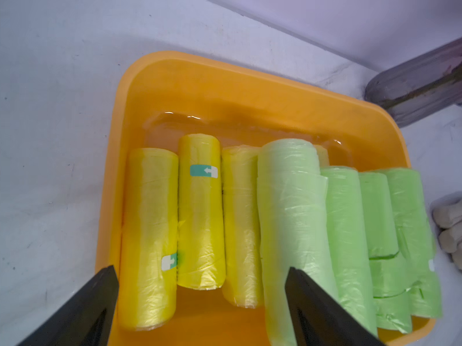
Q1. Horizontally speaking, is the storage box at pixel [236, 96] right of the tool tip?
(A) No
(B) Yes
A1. B

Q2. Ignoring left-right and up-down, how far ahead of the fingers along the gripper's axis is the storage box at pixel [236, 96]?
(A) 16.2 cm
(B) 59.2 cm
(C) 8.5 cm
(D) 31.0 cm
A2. A

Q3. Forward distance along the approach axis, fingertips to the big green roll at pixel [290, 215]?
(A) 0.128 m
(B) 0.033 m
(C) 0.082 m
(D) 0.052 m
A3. D

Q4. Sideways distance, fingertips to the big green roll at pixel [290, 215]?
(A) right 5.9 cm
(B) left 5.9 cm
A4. A

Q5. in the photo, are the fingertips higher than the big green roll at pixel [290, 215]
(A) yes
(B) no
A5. B

